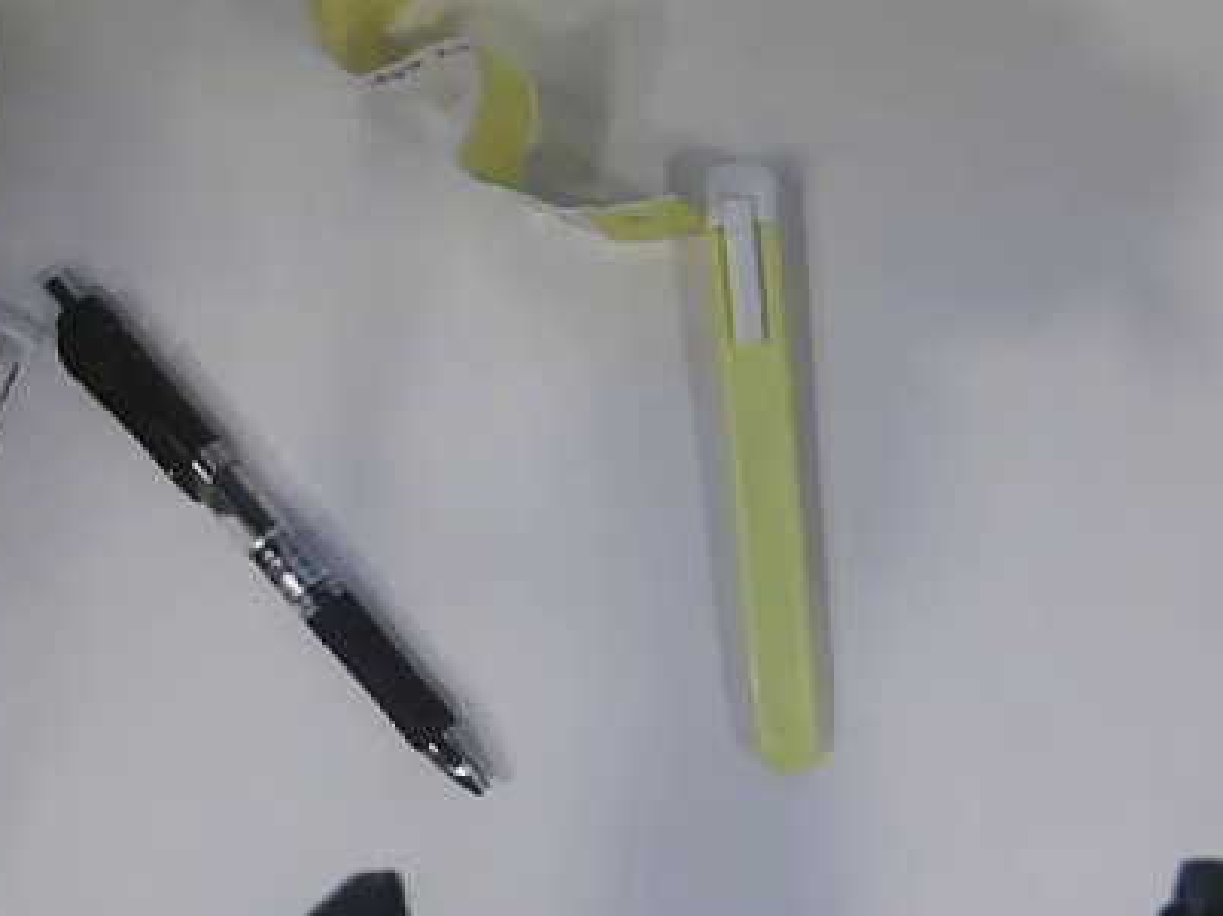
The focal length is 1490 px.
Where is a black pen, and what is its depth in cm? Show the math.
Pixel: (98, 351)
Edge pixels: (46, 287), (476, 792)
Size in pixels = sqrt((476 - 46)^2 + (792 - 287)^2) = 663 px
Real size ≈ 14.7 cm
Distance = focal length * real size / size in pixels = 1490 * 14.7 / 663 = 33.0 cm
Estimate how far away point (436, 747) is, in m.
0.331
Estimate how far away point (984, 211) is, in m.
0.312
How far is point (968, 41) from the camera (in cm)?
30.9
